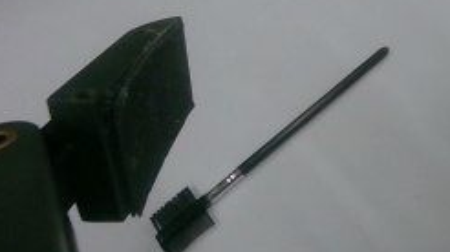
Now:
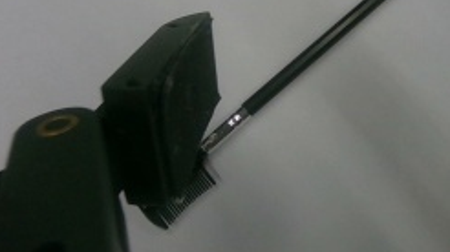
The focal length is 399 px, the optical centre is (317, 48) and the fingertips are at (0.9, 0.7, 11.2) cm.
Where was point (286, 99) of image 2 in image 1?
[275, 162]
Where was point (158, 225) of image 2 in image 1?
out of view
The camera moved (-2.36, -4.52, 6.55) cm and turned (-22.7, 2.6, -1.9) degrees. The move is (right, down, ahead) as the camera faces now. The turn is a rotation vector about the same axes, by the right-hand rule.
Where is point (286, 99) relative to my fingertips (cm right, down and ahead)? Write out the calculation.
Same point in image 1: (275, 162)
Lens distortion: small
Corrected for the turn = (275, 162) rotated by (22.7, -2.6, 1.9) degrees = (257, -1)
Parallax in y = -1 − 99 = -100 px
Pixels from centre = -1 − 48 = -49 px
Depth = (focal length × move down − pixels from centre × move ahead) / parallax = (399 × (-4.52) − (-49) × 6.55) / (-100) = (-1803.48 − (-320.95)) / (-100) = -1482.53 / (-100) = 14.8 cm
Right of the camera = (x − centre x) × depth / focal length = (286 − 317) × 14.8 / 399 = -1.1 cm
Down from the camera = (y − centre y) × depth / focal length = (99 − 48) × 14.8 / 399 = 1.9 cm
From the fingertips = (right, down, depth) − fingertips = (-1.1, 1.9, 14.8) − (0.9, 0.7, 11.2) = (-2.0, 1.2, 3.6) cm
Between the fingers? no
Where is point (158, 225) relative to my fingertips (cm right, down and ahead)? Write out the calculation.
Same point in image 1: out of view, so can't triangulate
Depth by eye ≈ 14.0 cm
Right of the camera = (x − centre x) × depth / focal length = (158 − 317) × 14.0 / 399 = -5.6 cm
Down from the camera = (y − centre y) × depth / focal length = (225 − 48) × 14.0 / 399 = 6.2 cm
From the fingertips = (right, down, depth) − fingertips = (-5.6, 6.2, 14.0) − (0.9, 0.7, 11.2) = (-6.5, 5.5, 2.8) cm
Between the fingers? no
